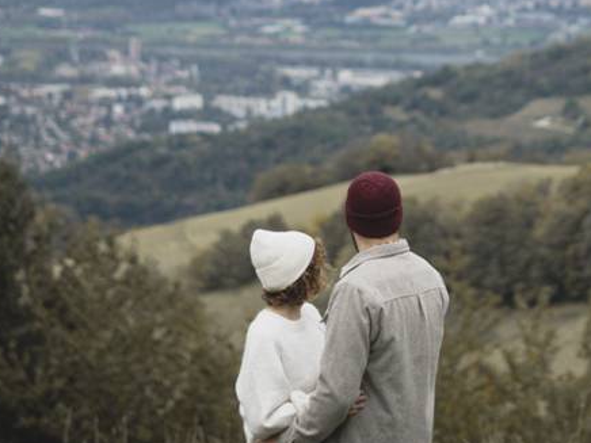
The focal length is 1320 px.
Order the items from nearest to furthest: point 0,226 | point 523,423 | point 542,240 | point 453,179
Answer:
point 523,423 → point 0,226 → point 542,240 → point 453,179

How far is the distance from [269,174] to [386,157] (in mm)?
5932

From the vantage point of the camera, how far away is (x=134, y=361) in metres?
14.7

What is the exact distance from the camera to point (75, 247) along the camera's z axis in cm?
1852

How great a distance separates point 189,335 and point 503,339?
19.5m

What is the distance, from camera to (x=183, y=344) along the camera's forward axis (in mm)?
15329

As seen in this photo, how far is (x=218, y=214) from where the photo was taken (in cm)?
5931

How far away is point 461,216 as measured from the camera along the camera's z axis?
44.8m

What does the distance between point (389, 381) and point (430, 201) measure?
133 feet

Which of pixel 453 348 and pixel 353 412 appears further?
pixel 453 348

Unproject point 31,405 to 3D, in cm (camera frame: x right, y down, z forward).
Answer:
(-301, 211, 1569)

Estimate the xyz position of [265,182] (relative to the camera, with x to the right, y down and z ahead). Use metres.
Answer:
(-1.44, -1.88, 63.61)

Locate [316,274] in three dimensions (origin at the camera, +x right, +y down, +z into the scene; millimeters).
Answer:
(88, 217, 5468)

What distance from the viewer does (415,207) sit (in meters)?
44.7

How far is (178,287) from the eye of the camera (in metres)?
17.7

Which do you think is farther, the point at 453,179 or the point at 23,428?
the point at 453,179

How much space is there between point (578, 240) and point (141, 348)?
27.2m

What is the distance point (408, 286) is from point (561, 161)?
6054 cm

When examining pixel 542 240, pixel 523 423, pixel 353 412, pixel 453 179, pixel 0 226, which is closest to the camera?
pixel 353 412

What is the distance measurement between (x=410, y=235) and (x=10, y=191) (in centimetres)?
2498

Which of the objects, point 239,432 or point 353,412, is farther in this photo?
point 239,432

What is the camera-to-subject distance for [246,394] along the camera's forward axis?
5435 mm

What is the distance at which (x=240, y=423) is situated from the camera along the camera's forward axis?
46.8ft
